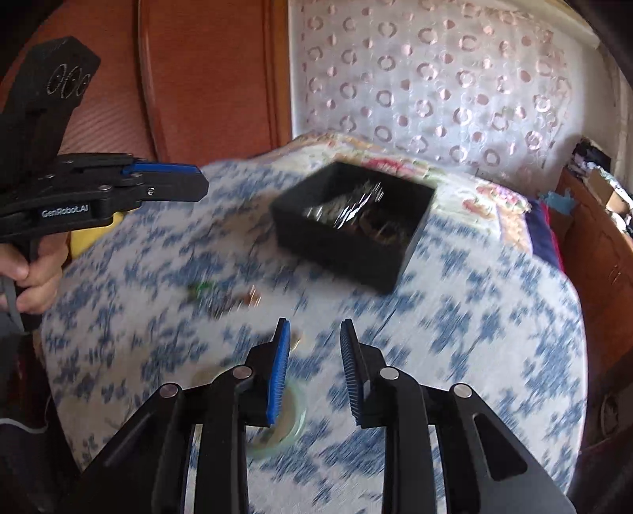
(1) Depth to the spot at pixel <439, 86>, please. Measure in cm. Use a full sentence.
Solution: The distance between the lens and the spot at pixel <439, 86> is 128.2 cm.
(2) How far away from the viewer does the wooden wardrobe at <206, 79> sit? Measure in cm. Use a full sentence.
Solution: The wooden wardrobe at <206, 79> is at a depth of 72.4 cm.
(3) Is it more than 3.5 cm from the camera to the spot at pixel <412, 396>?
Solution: Yes.
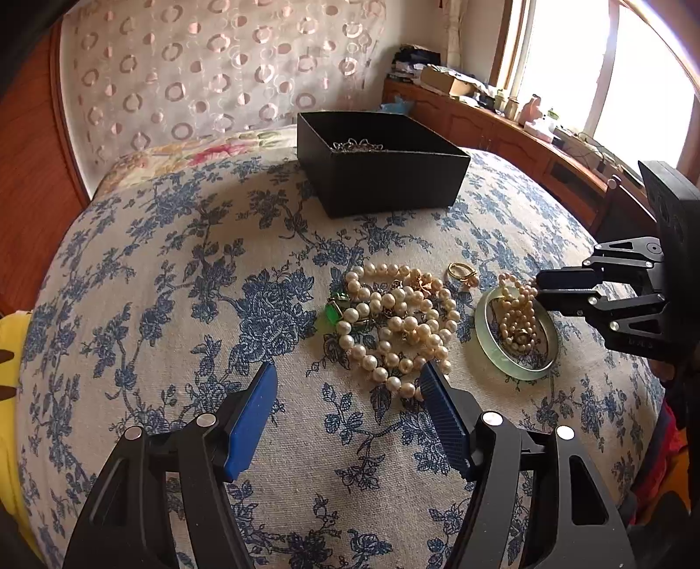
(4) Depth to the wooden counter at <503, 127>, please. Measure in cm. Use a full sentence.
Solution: The distance between the lens and the wooden counter at <503, 127> is 103.7 cm.
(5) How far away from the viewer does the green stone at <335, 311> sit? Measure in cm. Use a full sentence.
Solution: The green stone at <335, 311> is at a depth of 14.2 cm.
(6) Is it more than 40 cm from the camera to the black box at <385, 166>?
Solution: No.
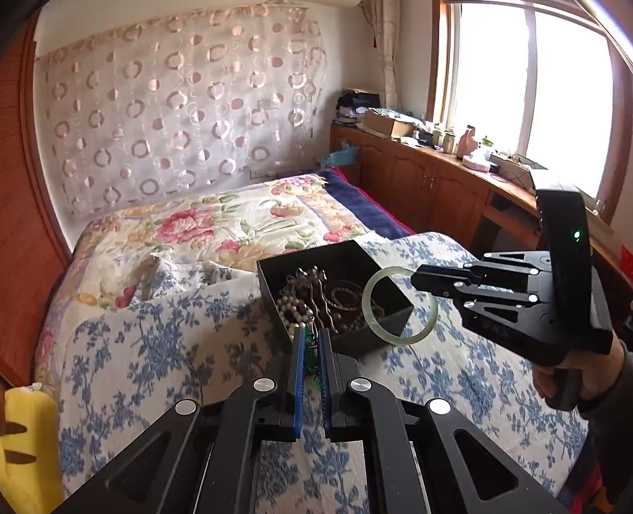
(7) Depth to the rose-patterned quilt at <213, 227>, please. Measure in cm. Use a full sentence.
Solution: The distance between the lens and the rose-patterned quilt at <213, 227> is 99.4 cm.
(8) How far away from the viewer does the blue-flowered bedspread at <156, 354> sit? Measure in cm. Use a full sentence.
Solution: The blue-flowered bedspread at <156, 354> is at a depth of 22.9 cm.
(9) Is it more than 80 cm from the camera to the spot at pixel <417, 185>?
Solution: Yes.
